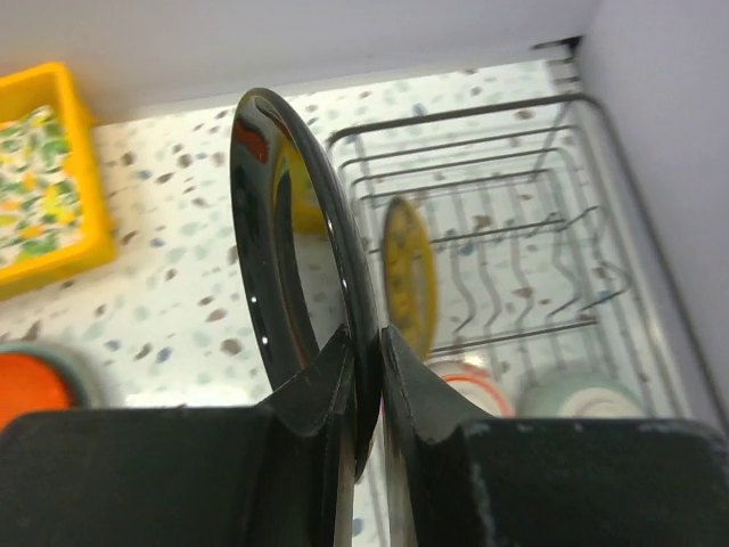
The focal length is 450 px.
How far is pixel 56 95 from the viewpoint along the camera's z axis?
1.696ft

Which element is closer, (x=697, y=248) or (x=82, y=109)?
(x=697, y=248)

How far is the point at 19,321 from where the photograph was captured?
475 millimetres

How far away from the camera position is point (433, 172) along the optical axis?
508 mm

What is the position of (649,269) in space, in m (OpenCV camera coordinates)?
(0.290, -0.011, 0.466)

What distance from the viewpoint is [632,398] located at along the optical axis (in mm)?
367

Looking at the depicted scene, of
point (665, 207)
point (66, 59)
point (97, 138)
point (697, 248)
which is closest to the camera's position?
point (697, 248)

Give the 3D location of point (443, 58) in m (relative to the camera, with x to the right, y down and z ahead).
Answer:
(0.088, -0.278, 0.559)

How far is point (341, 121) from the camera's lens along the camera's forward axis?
53.6cm

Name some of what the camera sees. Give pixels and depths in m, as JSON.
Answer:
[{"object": "brown-yellow plate", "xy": [408, 274], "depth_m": 0.409}, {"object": "glossy black dish", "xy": [268, 227], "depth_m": 0.217}]

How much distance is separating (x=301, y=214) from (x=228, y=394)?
1.032 ft

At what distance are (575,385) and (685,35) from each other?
34.0cm

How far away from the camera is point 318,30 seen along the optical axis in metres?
0.510

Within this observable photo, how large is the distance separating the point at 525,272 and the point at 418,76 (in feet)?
0.913

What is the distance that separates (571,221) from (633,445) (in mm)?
493

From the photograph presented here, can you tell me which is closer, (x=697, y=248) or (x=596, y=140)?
(x=697, y=248)

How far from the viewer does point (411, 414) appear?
0.075 m

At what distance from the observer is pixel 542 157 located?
501 millimetres
